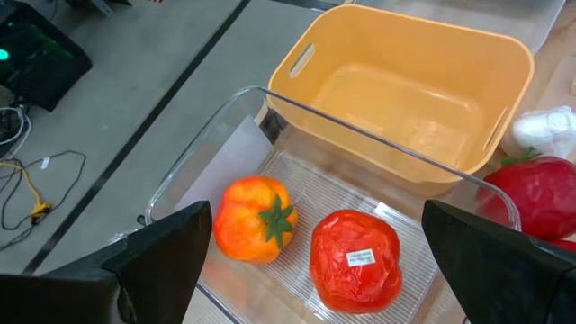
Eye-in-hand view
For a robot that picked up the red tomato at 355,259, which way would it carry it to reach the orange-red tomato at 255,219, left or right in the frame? Left
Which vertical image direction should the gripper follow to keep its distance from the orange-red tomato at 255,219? Up
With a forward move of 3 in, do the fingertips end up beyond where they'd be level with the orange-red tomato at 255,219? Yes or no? No
